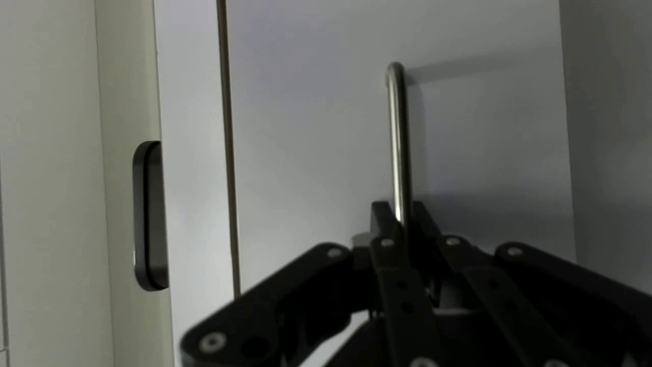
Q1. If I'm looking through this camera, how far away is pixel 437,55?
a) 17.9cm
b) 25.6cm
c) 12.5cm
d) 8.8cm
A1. a

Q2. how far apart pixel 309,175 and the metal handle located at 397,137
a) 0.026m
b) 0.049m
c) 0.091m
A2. b

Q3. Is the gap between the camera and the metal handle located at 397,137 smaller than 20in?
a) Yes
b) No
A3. a

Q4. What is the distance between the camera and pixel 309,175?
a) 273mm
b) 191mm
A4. b

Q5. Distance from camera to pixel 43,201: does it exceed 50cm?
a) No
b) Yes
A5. b

